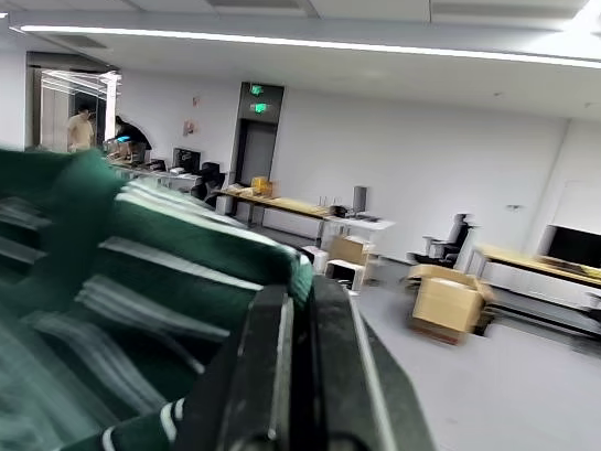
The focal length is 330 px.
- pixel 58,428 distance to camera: 12.4 centimeters
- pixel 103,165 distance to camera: 14.0 centimeters
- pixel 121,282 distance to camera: 11.7 centimeters
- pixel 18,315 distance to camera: 14.4 centimeters
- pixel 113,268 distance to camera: 11.9 centimeters
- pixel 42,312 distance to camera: 13.7 centimeters
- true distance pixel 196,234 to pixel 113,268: 3.4 centimeters
